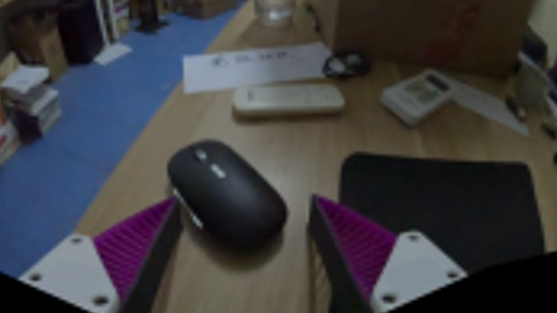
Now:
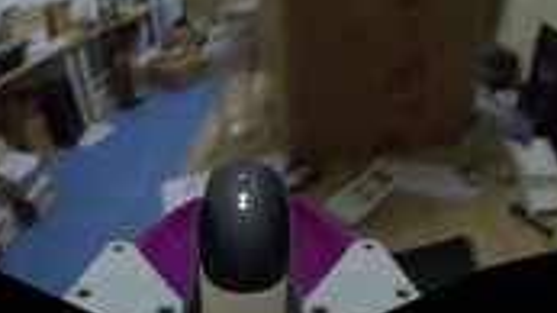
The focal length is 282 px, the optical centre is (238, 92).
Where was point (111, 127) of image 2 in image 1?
[129, 48]
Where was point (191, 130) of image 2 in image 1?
hidden
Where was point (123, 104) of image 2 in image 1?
[144, 27]
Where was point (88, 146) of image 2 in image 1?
[103, 65]
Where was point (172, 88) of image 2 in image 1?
[196, 16]
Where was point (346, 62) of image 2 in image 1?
out of view
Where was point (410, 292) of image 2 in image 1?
on the gripper
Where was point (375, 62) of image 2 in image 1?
out of view
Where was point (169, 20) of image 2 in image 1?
out of view
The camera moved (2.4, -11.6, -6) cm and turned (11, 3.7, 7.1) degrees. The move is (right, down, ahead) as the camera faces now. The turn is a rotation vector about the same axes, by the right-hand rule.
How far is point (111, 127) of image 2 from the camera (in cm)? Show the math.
Same point in image 1: (129, 48)
Lens distortion: too large to triangulate
Depth by eye: about 214.8 cm
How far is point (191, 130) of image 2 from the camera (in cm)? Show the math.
Same point in image 1: hidden, so can't triangulate
Depth by eye: about 204.0 cm
